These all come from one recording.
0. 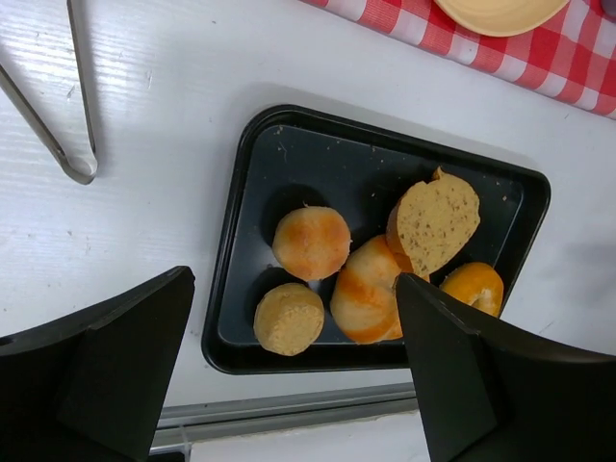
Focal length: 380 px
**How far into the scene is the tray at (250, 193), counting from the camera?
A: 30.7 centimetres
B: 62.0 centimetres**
A

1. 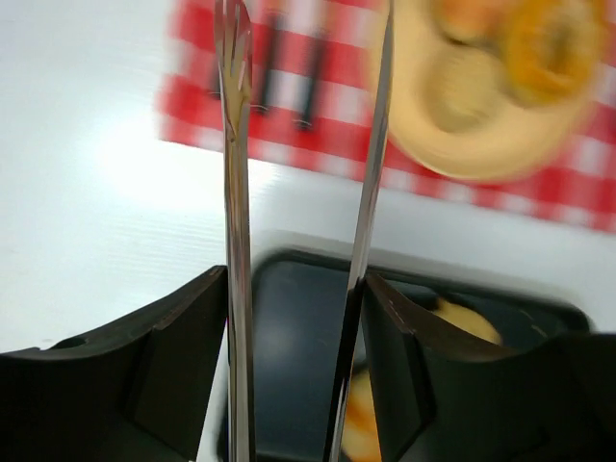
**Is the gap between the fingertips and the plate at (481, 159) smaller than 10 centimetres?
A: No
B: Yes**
A

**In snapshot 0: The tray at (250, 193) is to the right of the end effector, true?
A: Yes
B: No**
B

